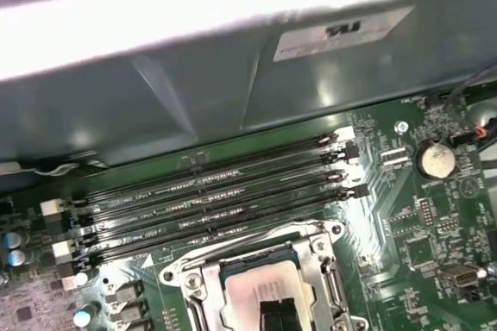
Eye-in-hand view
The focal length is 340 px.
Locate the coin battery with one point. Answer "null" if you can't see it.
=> (433, 159)
